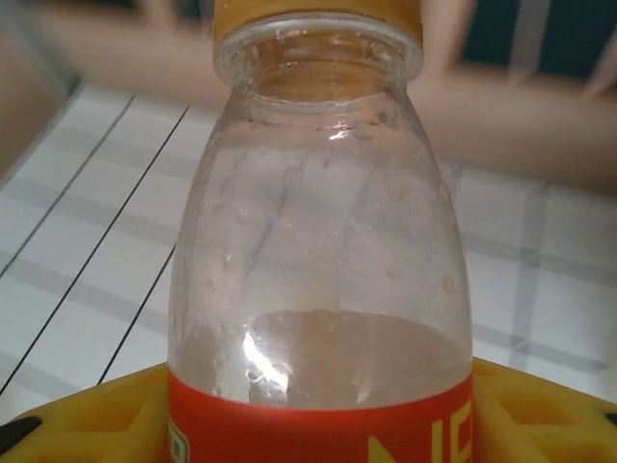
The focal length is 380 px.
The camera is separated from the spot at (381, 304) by 6.7 cm.
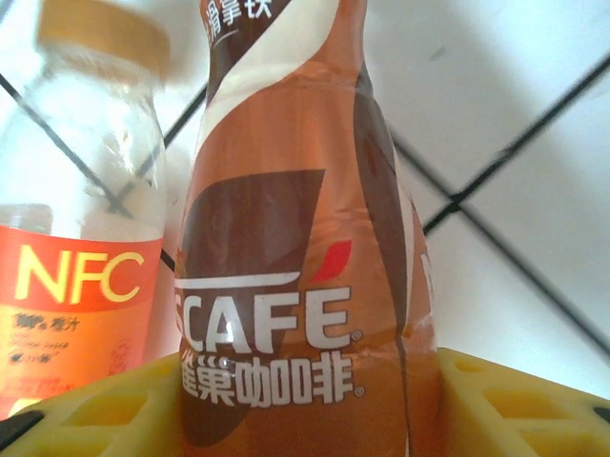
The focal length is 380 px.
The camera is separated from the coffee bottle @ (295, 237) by 6.2 cm.
